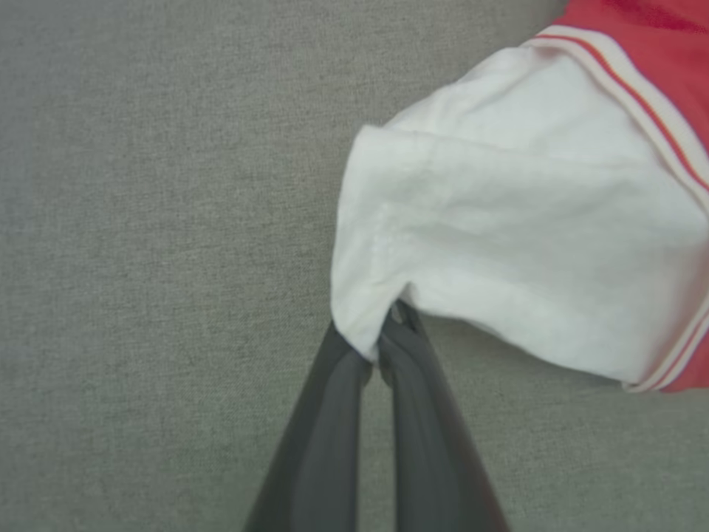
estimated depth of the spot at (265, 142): 0.162 m
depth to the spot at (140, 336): 0.150 m
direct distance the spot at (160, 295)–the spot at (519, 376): 0.152 m
